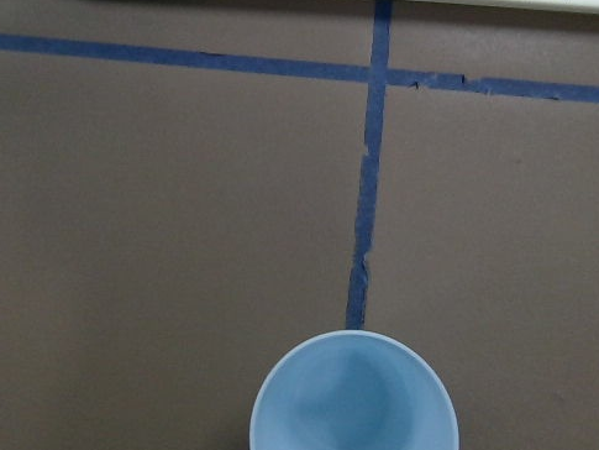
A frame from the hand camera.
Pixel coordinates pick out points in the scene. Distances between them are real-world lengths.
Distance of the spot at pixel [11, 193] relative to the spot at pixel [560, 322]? 30.3 centimetres.
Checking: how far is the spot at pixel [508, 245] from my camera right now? 30.4 centimetres.
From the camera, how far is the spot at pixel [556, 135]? 31.2 centimetres.
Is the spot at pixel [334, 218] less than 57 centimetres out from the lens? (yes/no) Yes.
